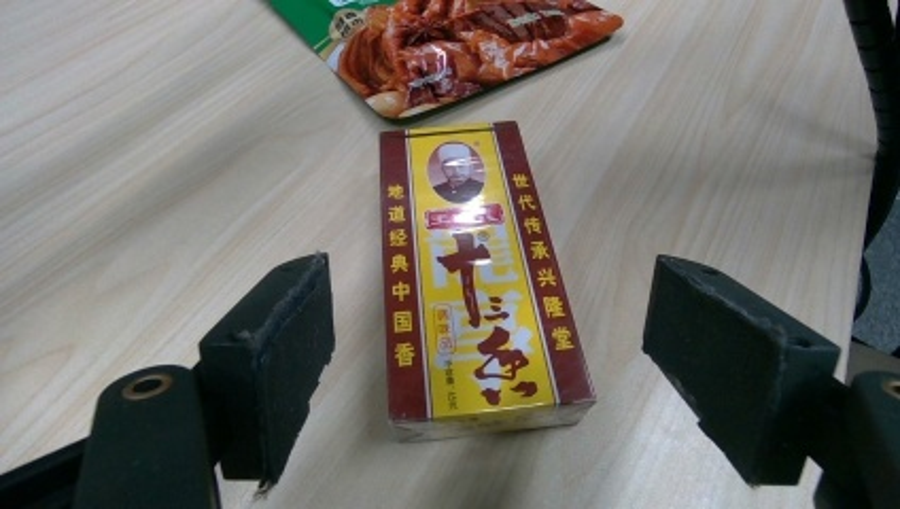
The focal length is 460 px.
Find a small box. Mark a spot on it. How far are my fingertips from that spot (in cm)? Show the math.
Where the fingertips would meet: pixel (491, 281), depth ≈ 11.2 cm
Small box: pixel (476, 276), depth ≈ 15.1 cm
Forward = object depth − fingertip depth = 15.1 − 11.2 = 3.9 cm
Right of the fingertips ≈ -0.1 cm
Down from the fingertips ≈ 0.1 cm
Total distance = √(forward² + right² + down²) = √(3.9² + (-0.1)² + 0.1²) = 3.9 cm
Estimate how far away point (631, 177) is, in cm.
20.9
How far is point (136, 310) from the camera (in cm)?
17.1
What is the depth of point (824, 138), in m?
0.224
